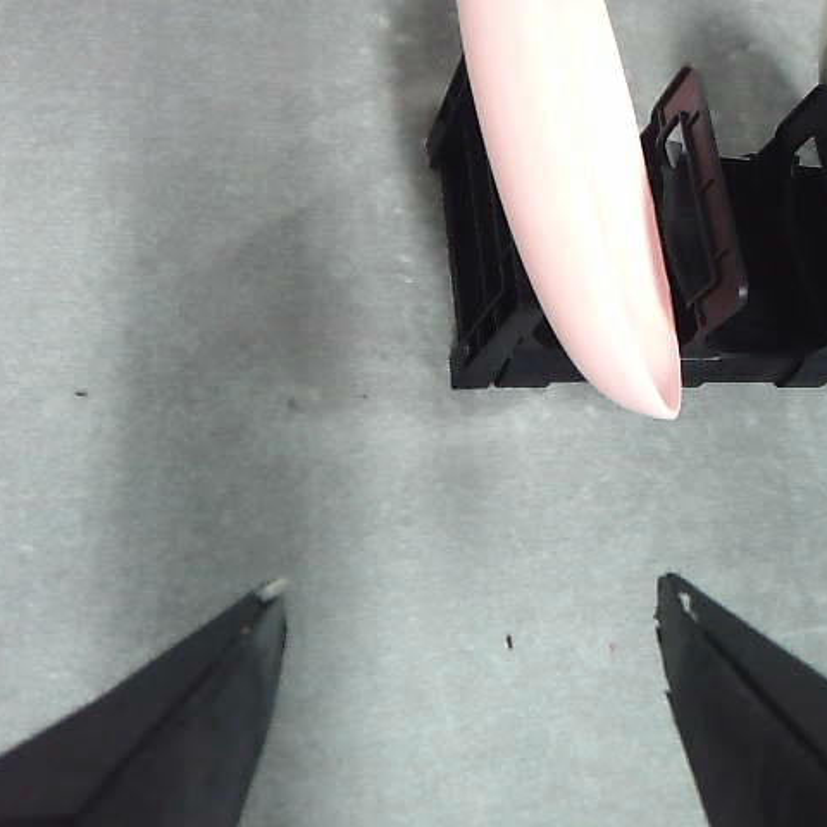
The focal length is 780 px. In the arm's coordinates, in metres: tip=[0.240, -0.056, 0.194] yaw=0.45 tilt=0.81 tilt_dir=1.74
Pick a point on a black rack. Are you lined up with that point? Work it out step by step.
Black rack: at (772, 240)
Where the gripper would land, going straight down: (341, 692)
Error right in the picture ≈ 0.189 m
Error up in the picture ≈ 0.205 m
Picture right, in the arm's axes = (cos(yaw), sin(yaw)) = (cos(0.45), sin(0.45)) = (0.900, 0.435)
Picture up, in the arm's axes = (-sin(yaw), cos(yaw)) = (-0.435, 0.900)
Move = error right × picture right + error up × picture up = 0.189 × (0.900, 0.435) + 0.205 × (-0.435, 0.900) = (0.081, 0.267) m
Target = tip + move = (0.240, -0.056) + (0.081, 0.267) = (0.321, 0.211) m
Distance to move = √(0.081² + 0.267²) = 0.279 m
Lined up (within 0.02 m)? 0.279 ≥ 0.02, so no
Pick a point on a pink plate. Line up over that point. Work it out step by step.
Pink plate: at (553, 104)
Where the gripper would land, going straight down: (341, 692)
Error right in the picture ≈ 0.026 m
Error up in the picture ≈ 0.126 m
Picture right, in the arm's axes = (cos(yaw), sin(yaw)) = (cos(0.45), sin(0.45)) = (0.900, 0.435)
Picture up, in the arm's axes = (-sin(yaw), cos(yaw)) = (-0.435, 0.900)
Move = error right × picture right + error up × picture up = 0.026 × (0.900, 0.435) + 0.126 × (-0.435, 0.900) = (-0.031, 0.125) m
Target = tip + move = (0.240, -0.056) + (-0.031, 0.125) = (0.209, 0.069) m
Distance to move = √((-0.031)² + 0.125²) = 0.129 m
Lined up to begin with (within 0.02 m)? 0.129 ≥ 0.02, so no
